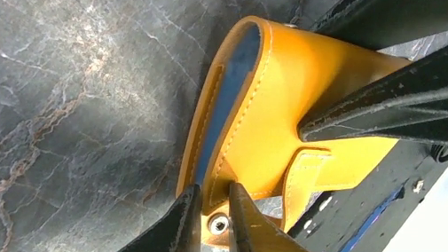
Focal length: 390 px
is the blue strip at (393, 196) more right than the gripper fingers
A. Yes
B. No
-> A.
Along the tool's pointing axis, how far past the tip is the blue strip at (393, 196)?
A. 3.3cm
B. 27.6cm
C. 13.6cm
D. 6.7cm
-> D.
